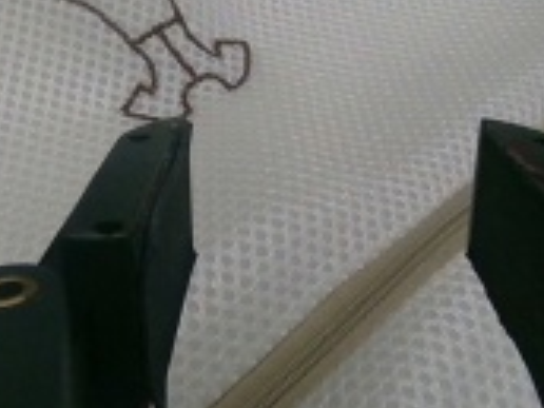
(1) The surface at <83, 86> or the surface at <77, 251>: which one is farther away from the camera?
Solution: the surface at <83, 86>
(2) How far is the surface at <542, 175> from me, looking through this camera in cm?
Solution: about 8.6 cm
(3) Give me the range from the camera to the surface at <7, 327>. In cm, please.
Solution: about 6.7 cm
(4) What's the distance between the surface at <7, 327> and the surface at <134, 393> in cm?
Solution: about 2.0 cm
